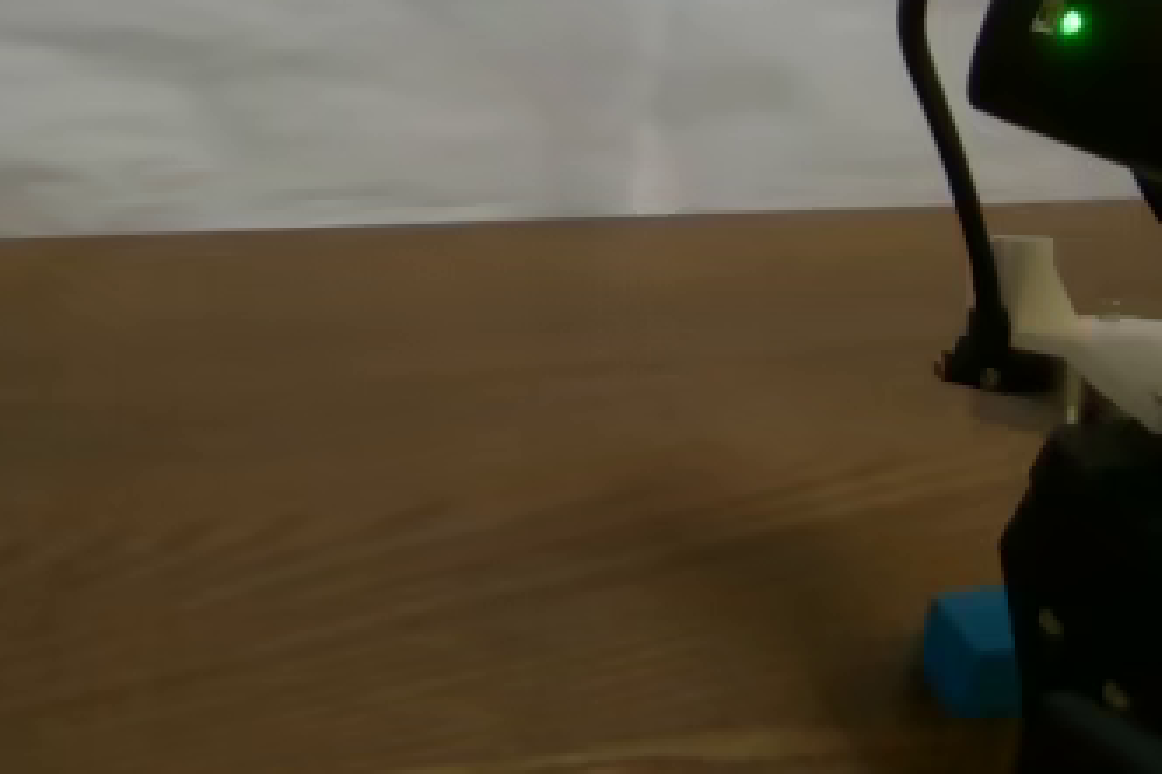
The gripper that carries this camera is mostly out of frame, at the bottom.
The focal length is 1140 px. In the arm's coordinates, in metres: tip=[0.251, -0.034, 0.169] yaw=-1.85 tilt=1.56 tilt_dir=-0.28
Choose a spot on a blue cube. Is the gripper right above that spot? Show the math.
Blue cube: pixel (967, 653)
Going straight down, the gripper lands: below the picture
Error right in the picture ~ 0.151 m
Error up in the picture ~ 0.196 m
Picture right, in the arm's axes = (cos(yaw), sin(yaw)) = (cos(-1.85), sin(-1.85)) = (-0.276, -0.961)
Picture up, in the arm's axes = (-sin(yaw), cos(yaw)) = (0.961, -0.276)
Move = error right * picture right + error up * picture up = 0.151 * (-0.276, -0.961) + 0.196 * (0.961, -0.276) = (0.147, -0.199) m
Target = tip + move = (0.251, -0.034) + (0.147, -0.199) = (0.398, -0.233) m
Distance to move = sqrt(0.147**2 + (-0.199)**2) = 0.247 m
Lined up (within 0.02 m)? 0.247 >= 0.02, so no
